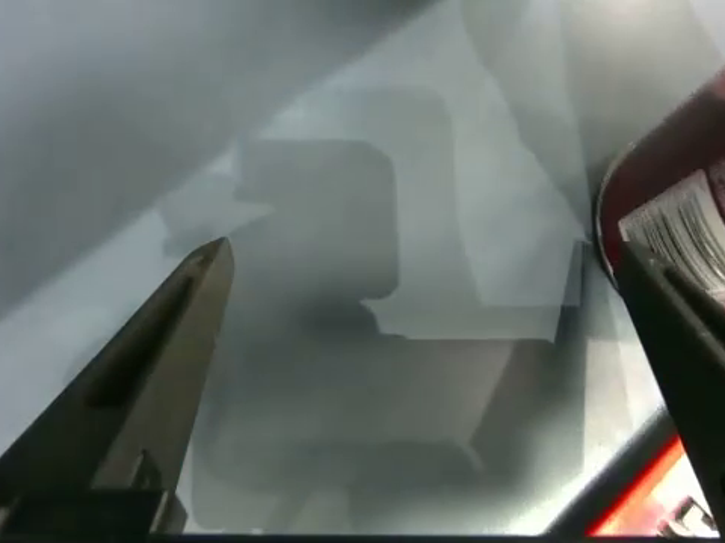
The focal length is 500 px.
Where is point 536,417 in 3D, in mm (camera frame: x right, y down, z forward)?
(47, 39, 130)

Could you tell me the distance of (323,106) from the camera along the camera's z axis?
0.516ft

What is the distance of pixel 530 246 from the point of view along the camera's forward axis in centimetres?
14.2

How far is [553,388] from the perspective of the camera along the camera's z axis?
0.432 ft

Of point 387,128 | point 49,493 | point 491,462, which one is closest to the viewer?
point 49,493

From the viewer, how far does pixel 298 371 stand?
0.14m

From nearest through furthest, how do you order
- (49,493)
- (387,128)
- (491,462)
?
1. (49,493)
2. (491,462)
3. (387,128)

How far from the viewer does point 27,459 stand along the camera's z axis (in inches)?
2.79

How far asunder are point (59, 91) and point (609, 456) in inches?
7.71

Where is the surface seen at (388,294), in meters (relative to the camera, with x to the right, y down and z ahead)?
(0.008, 0.007, 0.141)

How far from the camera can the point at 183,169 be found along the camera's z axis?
154 mm

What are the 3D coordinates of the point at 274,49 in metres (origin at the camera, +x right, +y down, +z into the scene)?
(-0.028, -0.072, 0.163)

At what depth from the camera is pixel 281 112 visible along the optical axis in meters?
0.16

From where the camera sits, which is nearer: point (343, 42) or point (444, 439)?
point (444, 439)

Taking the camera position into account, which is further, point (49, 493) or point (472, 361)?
point (472, 361)

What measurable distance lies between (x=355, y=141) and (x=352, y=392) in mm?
76

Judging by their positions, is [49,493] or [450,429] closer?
[49,493]

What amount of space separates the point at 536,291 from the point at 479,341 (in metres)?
0.02

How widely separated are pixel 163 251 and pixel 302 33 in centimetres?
8.3

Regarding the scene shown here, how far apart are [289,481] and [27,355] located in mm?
81

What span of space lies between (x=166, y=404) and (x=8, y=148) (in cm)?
11.7

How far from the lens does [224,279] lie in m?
0.12

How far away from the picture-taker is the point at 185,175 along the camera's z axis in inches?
6.04
